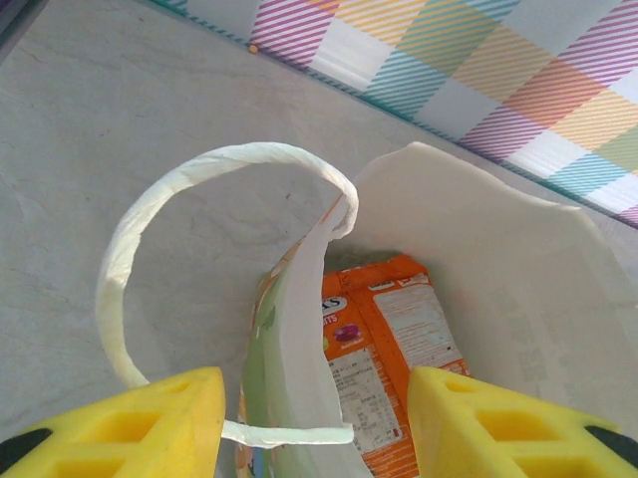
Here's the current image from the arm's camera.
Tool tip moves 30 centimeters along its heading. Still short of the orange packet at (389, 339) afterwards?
No.
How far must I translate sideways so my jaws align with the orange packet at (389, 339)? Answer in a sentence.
Lining my fingers up with the orange packet at (389, 339) takes a sideways move of 5 centimeters right.
